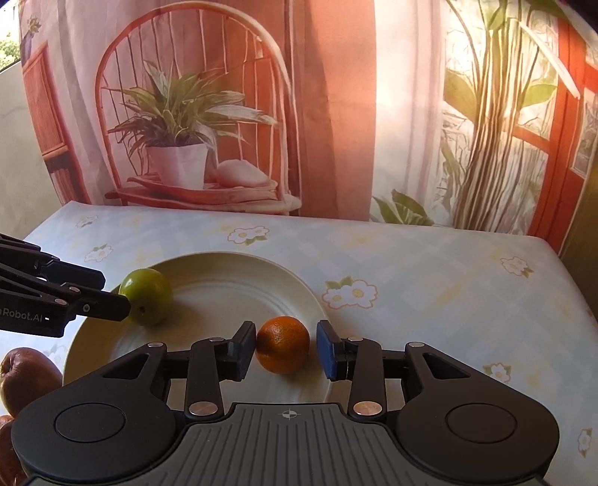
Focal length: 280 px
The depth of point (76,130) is 44.1 cm.
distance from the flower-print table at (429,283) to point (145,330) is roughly 24.6 cm
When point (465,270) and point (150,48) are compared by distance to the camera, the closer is point (465,270).
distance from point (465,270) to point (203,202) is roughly 41.7 cm
